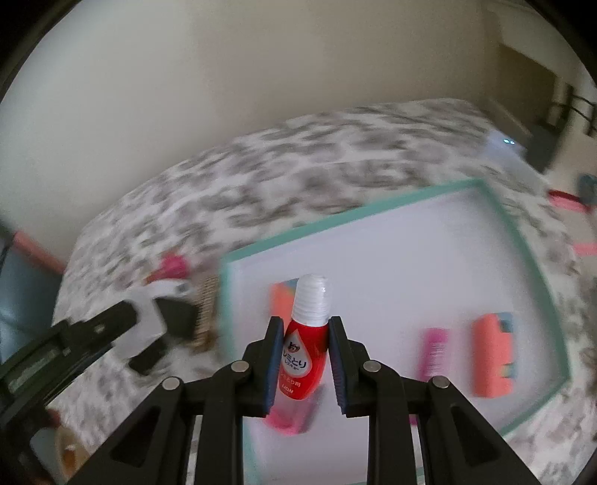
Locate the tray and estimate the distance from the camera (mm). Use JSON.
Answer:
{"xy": [335, 220], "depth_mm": 211}

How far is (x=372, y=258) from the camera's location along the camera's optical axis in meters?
0.207

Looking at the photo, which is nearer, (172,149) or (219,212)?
(219,212)

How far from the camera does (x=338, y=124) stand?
328 mm

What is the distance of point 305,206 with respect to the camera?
0.263 m

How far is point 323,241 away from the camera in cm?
22.9

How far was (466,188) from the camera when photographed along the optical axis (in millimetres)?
192

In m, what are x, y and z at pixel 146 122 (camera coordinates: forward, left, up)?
(0.366, 0.362, 0.326)

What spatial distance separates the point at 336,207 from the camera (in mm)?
251

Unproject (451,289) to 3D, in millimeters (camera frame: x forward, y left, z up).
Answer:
(172, -132, -23)

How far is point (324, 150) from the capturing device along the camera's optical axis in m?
0.304

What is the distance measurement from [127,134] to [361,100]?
55.2 centimetres

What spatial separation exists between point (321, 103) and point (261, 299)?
15.54 inches

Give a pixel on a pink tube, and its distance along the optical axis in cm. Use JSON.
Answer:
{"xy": [434, 350], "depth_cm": 14.7}

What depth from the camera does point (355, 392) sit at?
69mm

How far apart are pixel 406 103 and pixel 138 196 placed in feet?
2.074

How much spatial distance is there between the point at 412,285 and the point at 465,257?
0.212 feet

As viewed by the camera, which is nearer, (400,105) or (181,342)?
(181,342)

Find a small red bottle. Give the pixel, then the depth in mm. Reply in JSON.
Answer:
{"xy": [305, 346], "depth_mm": 107}
